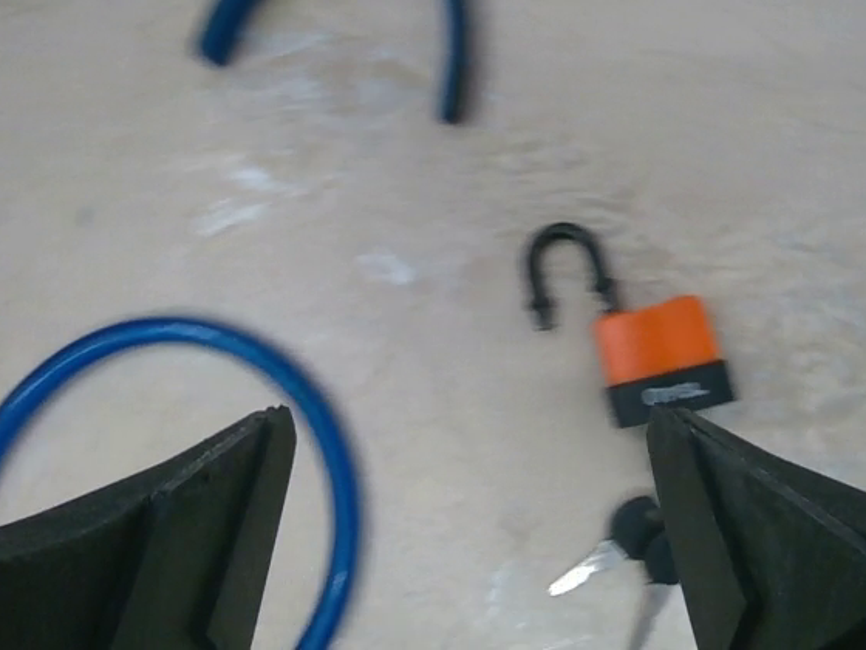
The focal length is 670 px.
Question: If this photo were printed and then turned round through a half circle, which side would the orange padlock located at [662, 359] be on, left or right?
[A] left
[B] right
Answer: A

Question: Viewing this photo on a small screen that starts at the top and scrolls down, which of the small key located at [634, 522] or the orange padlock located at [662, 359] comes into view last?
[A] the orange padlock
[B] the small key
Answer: B

